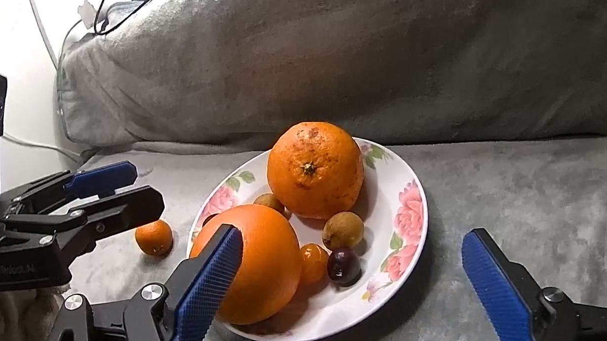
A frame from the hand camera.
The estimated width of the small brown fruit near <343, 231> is 2.8 centimetres.
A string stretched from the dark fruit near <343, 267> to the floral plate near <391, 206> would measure 5.6 centimetres.
